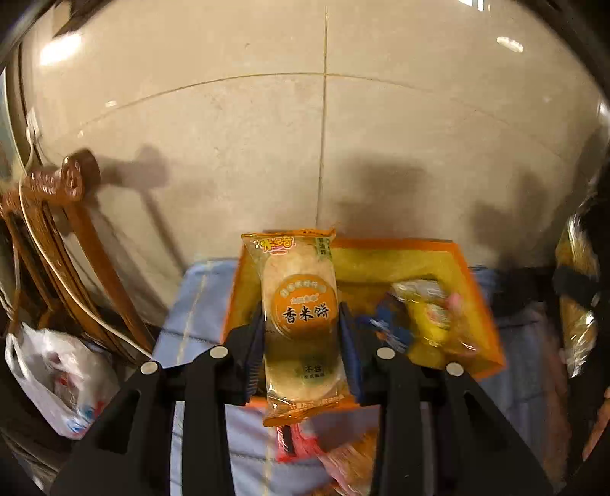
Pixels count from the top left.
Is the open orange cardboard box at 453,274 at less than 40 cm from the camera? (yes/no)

Yes

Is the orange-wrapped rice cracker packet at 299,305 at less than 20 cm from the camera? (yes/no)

Yes

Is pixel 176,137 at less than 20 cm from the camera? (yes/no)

No

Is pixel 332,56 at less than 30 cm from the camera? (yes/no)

Yes

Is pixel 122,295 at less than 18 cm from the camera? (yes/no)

No

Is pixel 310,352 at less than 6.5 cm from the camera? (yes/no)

No

